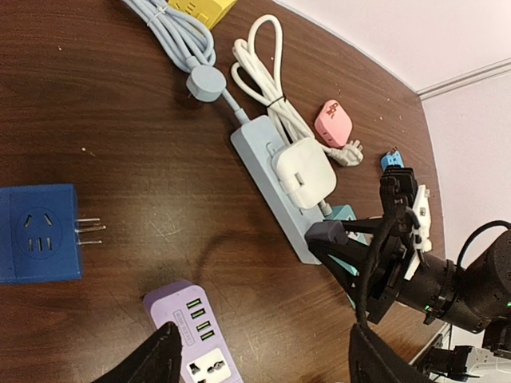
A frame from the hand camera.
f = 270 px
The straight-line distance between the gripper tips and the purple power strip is 124 mm.
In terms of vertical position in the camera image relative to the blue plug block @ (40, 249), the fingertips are further down.
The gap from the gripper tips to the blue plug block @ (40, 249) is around 137 mm.
